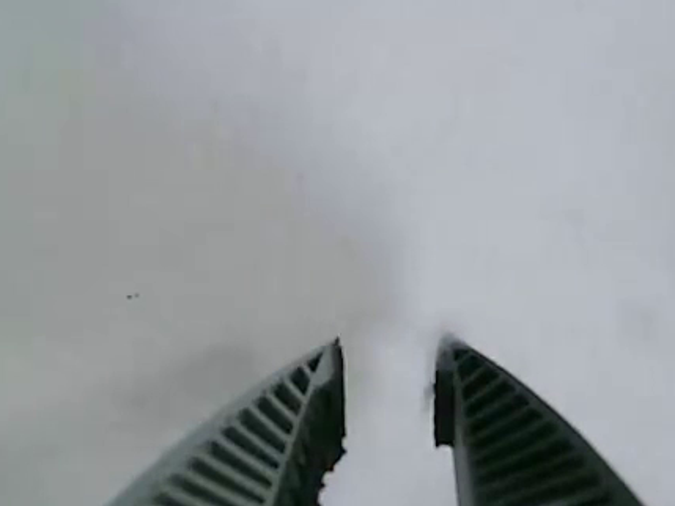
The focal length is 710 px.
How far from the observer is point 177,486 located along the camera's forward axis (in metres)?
0.10

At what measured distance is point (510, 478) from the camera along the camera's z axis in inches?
3.70

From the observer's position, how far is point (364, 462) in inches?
6.09

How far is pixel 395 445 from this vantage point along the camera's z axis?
0.15 meters

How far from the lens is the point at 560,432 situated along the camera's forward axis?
0.10 meters

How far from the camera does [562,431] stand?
10.0 cm

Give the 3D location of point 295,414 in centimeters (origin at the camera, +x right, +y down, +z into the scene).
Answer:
(-0.6, 2.5, 11.1)

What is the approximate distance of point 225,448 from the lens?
0.335 feet

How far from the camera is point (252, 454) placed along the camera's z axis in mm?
101

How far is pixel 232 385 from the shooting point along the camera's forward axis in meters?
0.15

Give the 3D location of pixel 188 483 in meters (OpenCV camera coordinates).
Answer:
(-0.019, 0.030, 0.096)
